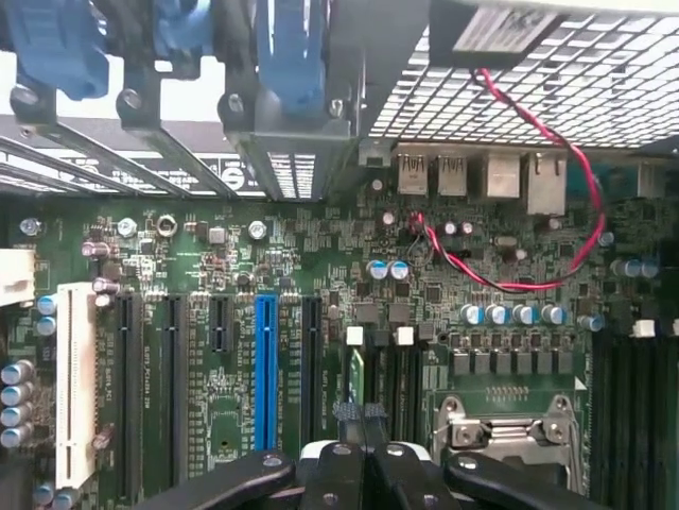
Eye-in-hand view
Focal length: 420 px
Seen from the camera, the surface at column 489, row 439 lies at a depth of 19.6 cm.
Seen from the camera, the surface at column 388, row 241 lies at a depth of 19.7 cm.
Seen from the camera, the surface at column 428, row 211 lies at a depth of 19.7 cm.
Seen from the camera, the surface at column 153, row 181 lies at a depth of 15.2 cm.
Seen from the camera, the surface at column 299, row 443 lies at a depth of 19.3 cm.
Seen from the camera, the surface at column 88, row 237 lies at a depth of 18.7 cm.
